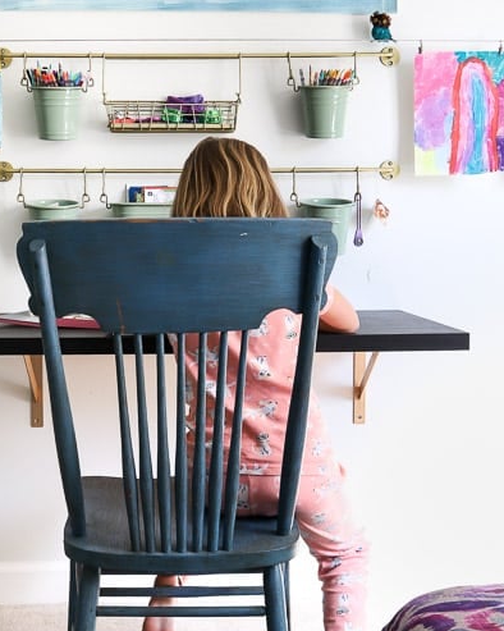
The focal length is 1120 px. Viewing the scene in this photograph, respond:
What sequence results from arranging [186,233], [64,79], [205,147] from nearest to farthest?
1. [186,233]
2. [205,147]
3. [64,79]

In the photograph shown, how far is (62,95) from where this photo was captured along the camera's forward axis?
242 cm

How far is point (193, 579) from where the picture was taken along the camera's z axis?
256cm

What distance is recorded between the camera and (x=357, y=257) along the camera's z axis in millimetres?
2598

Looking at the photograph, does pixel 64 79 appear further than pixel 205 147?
Yes

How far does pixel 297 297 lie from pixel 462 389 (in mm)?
1219

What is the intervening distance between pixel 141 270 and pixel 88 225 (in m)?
0.09

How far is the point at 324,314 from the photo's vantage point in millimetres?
2009

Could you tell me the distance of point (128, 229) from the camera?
1474 millimetres

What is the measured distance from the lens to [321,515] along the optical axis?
191 centimetres

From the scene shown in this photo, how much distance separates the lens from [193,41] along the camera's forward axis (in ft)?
8.30

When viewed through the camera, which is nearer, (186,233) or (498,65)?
(186,233)

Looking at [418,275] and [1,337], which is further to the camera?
[418,275]

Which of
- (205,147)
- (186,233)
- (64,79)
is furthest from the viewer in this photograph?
(64,79)

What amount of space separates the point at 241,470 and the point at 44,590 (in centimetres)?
101

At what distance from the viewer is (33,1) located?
250cm

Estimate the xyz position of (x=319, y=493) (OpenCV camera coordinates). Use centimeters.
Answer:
(11, 30, 189)

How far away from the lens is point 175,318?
1.51m

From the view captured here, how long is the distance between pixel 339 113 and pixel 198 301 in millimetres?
1101

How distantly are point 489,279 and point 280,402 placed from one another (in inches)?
38.8

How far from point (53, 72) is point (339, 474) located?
1.12 m

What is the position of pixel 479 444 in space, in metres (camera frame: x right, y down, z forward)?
(0.54, 0.31, 2.67)

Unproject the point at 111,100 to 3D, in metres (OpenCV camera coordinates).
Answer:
(-0.32, -0.49, 2.54)
